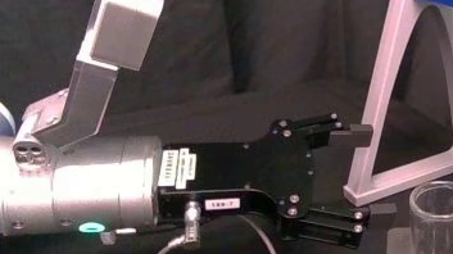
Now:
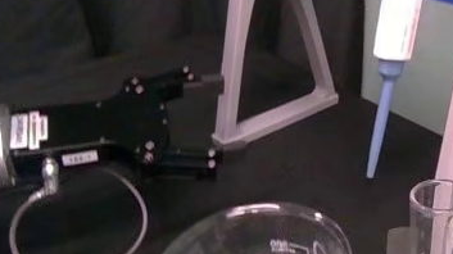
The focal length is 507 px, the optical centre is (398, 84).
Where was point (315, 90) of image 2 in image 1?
[452, 148]
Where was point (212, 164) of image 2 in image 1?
[358, 229]
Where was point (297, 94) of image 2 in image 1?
[432, 150]
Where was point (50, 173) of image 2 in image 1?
[193, 218]
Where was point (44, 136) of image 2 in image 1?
[191, 176]
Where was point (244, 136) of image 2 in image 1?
[377, 191]
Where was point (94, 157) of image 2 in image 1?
[236, 204]
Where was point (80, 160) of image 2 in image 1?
[222, 206]
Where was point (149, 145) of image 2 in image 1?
[294, 198]
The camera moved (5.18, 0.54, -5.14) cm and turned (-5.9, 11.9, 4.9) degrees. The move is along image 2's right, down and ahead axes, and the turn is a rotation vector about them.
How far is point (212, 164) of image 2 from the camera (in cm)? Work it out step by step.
Match in image 1: (358, 229)
Lens distortion: small
Without the rotation = (358, 229) rotated by (5.9, -11.9, -4.9) degrees = (262, 185)
Disparity in x = 262 - 212 = 50 px
Pixels from centre = 262 - 398 = -136 px
Depth = (focal length × move right - pixels from centre × move ahead) / disparity = (507 × 5.18 - (-136) × (-5.14)) / 50 = (2626.26 - 699.04) / 50 = 1927.22 / 50 = 38.5 cm
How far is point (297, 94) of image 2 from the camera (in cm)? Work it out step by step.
Match in image 1: (432, 150)
Lens distortion: small
Without the rotation = (432, 150) rotated by (5.9, -11.9, -4.9) degrees = (330, 99)
Disparity in x = 330 - 297 = 33 px
Pixels from centre = 330 - 398 = -68 px
Depth = (focal length × move right - pixels from centre × move ahead) / disparity = (507 × 5.18 - (-68) × (-5.14)) / 33 = (2626.26 - 349.52) / 33 = 2276.74 / 33 = 69.0 cm
